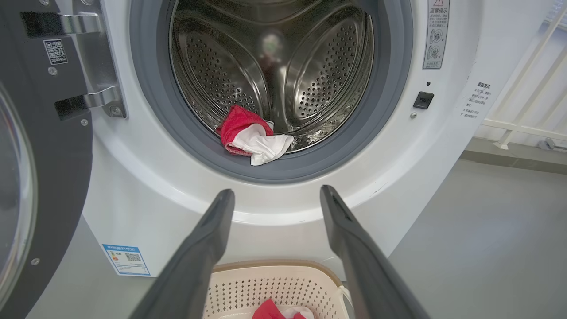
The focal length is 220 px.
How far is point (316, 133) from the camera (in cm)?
36.9
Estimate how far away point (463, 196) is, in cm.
87.9
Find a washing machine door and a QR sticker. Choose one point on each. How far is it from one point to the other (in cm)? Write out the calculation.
Washing machine door: pixel (52, 186), depth ≈ 19.2 cm
QR sticker: pixel (55, 51), depth ≈ 17.0 cm
Offset in the image plane ≈ 12.0 cm
Depth offset = 19.2 - 17.0 = 2.2 cm
Total distance = √(offset in the image plane² + depth offset²) = √(12.0² + 2.2²) = 12.2 cm
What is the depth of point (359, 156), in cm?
32.3
